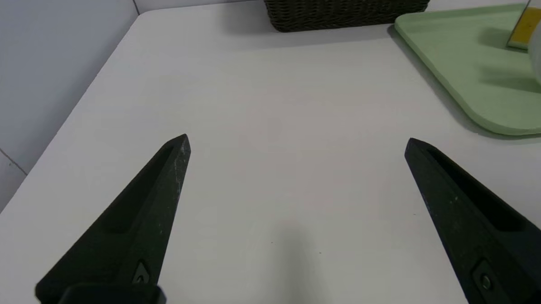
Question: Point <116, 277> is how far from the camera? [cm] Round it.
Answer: 6 centimetres

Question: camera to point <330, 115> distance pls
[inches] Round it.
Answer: 12 inches

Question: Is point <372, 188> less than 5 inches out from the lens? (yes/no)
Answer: no

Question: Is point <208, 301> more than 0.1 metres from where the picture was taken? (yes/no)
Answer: yes

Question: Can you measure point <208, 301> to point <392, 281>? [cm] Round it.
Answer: 12 centimetres

